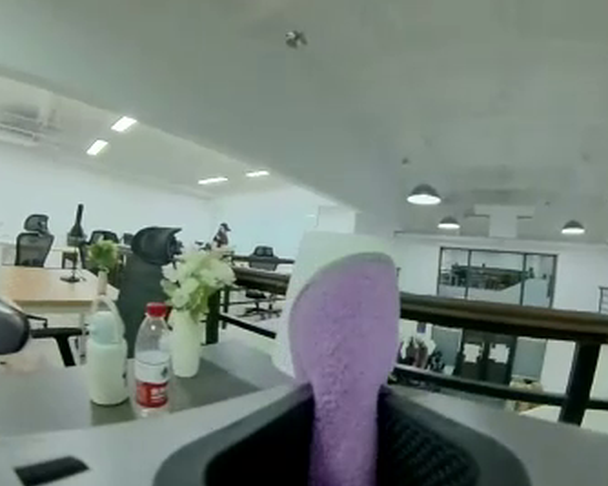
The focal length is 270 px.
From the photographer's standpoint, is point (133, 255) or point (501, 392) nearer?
point (501, 392)

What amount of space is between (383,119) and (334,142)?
823mm

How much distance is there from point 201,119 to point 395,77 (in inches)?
92.03

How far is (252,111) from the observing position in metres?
3.086

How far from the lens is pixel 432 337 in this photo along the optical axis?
6.880m

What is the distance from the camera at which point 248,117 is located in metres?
3.094

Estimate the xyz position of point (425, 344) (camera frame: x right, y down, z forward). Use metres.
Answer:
(3.323, 2.875, 6.872)

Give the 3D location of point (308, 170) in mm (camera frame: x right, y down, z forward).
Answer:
(55, -1094, 4057)

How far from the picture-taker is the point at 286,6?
7.587ft

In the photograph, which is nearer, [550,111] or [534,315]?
[534,315]

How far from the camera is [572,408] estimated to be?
0.421 meters

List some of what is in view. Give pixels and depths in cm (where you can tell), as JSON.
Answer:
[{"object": "purple slipper", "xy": [292, 326]}, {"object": "cloth", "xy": [341, 410], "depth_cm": 9.2}]

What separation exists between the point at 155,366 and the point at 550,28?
3836 mm

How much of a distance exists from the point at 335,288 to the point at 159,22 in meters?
3.175

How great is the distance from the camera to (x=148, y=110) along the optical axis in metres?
2.402

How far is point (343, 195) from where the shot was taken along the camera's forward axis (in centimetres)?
484.5

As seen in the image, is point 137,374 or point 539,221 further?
point 539,221

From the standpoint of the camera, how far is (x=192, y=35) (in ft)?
7.551
